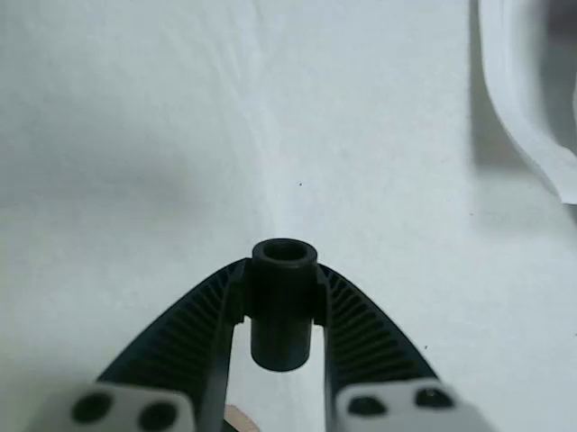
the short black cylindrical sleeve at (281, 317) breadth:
2 cm
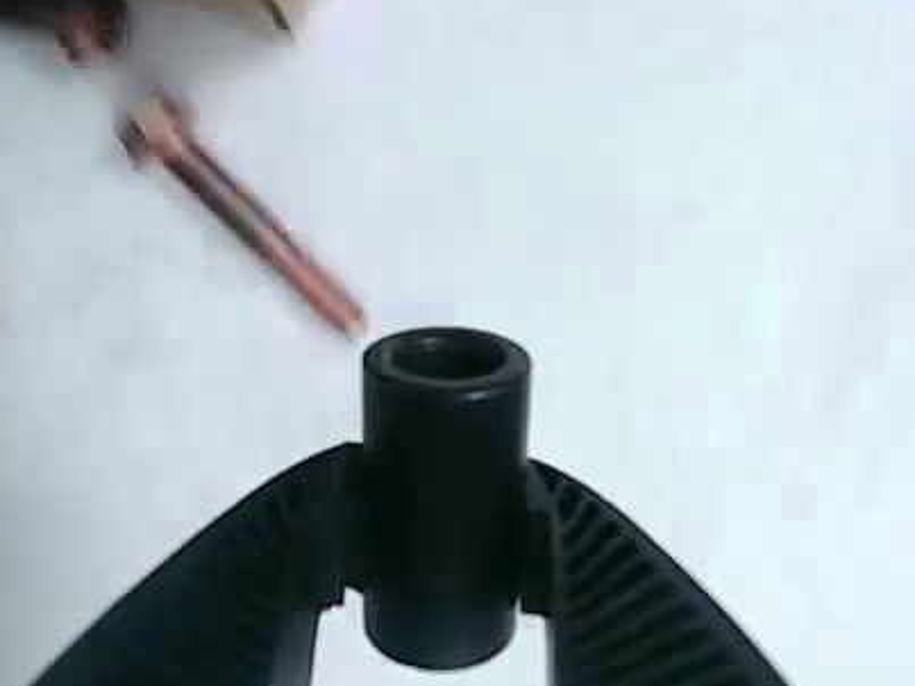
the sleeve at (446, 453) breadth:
2 cm
